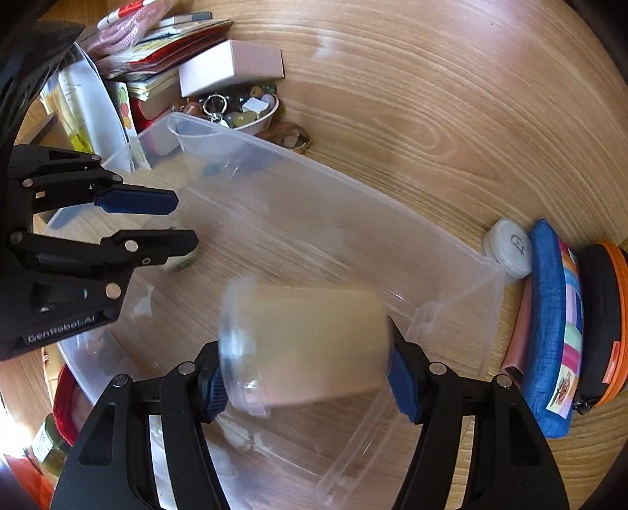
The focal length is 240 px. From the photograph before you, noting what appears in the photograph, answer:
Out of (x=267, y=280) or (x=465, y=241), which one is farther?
(x=465, y=241)

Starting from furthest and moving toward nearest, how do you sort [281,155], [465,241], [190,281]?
[465,241] > [190,281] > [281,155]

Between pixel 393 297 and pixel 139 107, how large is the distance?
281 millimetres

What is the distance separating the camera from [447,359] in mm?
153

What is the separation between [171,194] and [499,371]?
296 mm

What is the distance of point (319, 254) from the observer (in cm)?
18.0

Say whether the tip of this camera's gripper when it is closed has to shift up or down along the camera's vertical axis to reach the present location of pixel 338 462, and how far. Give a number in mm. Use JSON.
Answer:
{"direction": "down", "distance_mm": 90}

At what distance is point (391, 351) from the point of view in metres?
0.088

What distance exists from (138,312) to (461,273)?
220 millimetres

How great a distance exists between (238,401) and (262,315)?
37 mm

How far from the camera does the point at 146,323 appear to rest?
14.4 centimetres

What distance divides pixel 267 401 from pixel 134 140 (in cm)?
19.1

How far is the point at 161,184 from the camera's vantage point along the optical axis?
0.204 meters

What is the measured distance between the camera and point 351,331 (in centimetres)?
8.4

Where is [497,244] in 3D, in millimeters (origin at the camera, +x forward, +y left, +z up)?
(184, -181, 15)

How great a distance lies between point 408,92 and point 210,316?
0.237 meters

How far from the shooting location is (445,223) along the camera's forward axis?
216 mm

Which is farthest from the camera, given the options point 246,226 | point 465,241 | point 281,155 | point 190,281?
point 465,241

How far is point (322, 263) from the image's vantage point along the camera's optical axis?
0.178 m

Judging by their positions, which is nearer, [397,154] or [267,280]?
[267,280]

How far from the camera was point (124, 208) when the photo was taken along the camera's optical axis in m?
0.115

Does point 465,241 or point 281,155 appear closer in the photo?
point 281,155

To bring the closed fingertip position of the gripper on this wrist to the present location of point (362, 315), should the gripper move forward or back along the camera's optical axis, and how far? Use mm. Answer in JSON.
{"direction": "back", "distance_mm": 42}

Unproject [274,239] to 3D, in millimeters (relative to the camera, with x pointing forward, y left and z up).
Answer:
(184, 27, 16)

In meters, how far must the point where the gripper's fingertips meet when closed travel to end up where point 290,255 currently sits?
0.066

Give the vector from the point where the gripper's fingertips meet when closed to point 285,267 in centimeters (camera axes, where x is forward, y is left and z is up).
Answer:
(4.6, 1.9, 3.1)

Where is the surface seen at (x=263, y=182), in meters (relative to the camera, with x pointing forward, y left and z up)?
(0.157, 0.032, 0.053)
